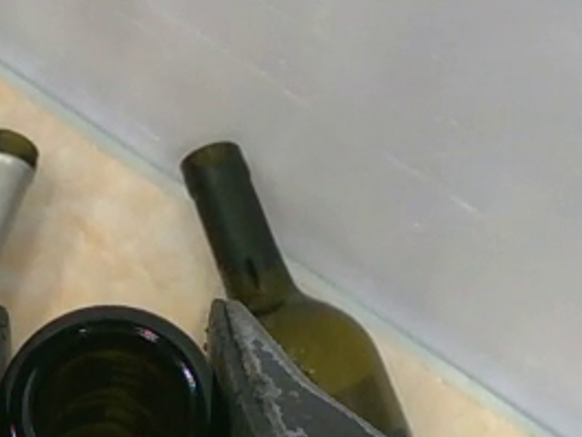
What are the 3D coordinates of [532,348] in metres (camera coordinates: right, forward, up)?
(0.107, 0.454, -0.058)

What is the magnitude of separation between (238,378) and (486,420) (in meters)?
0.379

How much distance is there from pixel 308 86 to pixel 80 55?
12.6 cm

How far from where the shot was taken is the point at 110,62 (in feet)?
1.467

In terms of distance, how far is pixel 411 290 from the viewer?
46.7 centimetres

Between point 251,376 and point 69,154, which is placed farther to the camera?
point 69,154

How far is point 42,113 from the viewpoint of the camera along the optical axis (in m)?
0.466

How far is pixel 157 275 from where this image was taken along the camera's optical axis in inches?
17.61

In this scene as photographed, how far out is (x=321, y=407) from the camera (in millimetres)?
102

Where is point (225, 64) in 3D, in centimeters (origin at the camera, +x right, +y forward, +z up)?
(-3.0, 41.2, 6.7)

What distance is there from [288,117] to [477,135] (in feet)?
0.275

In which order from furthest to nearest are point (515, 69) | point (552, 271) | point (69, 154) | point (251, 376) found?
point (69, 154) > point (552, 271) > point (515, 69) > point (251, 376)

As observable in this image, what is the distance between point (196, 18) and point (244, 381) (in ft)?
1.019

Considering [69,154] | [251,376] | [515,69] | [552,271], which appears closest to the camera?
[251,376]

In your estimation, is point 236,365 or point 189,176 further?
point 189,176

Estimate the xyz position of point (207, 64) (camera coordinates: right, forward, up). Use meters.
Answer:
(-0.038, 0.418, 0.068)

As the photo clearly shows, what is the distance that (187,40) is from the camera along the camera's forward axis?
0.412 meters

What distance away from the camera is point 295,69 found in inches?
15.45

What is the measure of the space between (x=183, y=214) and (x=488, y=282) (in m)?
0.144

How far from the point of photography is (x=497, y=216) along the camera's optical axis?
401mm

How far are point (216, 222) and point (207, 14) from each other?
0.299 feet

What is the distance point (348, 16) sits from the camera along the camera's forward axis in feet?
1.176
